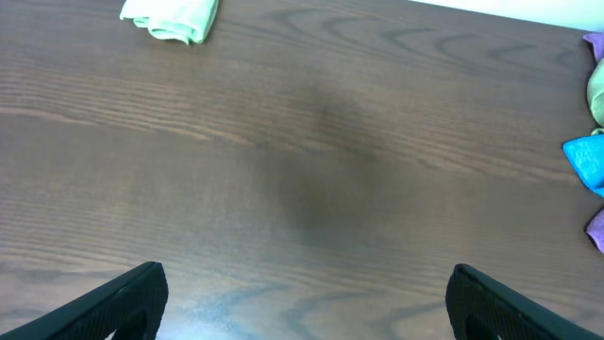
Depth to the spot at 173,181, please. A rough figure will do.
Around 40cm
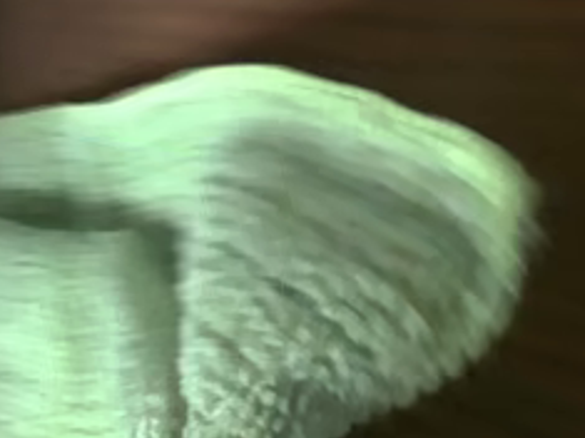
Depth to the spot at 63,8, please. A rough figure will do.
Around 22cm
